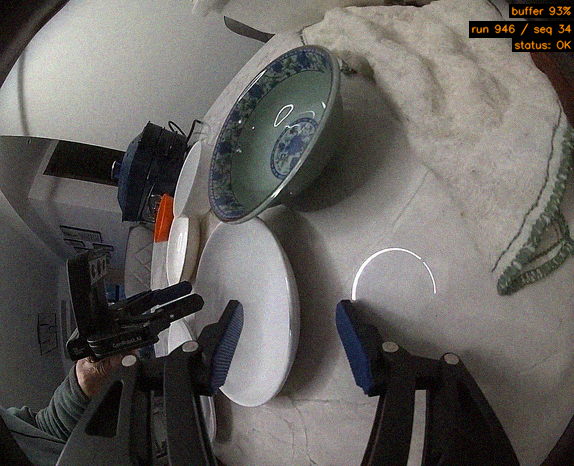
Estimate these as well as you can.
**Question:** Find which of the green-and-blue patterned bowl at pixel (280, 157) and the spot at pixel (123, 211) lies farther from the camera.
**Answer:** the spot at pixel (123, 211)

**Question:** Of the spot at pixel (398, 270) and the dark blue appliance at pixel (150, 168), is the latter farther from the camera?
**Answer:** yes

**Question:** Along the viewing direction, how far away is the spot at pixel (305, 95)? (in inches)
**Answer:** 6 inches

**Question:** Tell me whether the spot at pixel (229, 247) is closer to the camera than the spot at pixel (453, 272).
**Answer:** no

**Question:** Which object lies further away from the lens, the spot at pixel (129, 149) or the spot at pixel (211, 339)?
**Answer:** the spot at pixel (129, 149)

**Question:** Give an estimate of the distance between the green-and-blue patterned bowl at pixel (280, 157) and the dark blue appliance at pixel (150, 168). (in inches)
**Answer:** 18 inches

